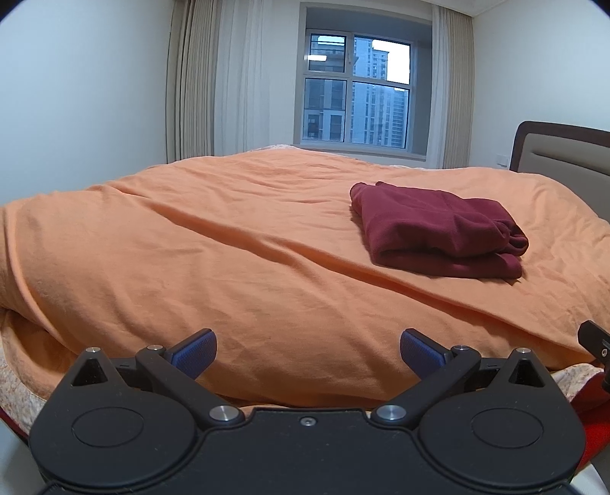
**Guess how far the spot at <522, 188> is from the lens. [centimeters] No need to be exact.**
72

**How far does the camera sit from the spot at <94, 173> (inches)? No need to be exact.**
64

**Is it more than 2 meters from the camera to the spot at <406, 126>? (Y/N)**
Y

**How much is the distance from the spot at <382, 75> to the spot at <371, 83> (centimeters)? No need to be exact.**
22

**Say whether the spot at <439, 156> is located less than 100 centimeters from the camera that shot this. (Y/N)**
N

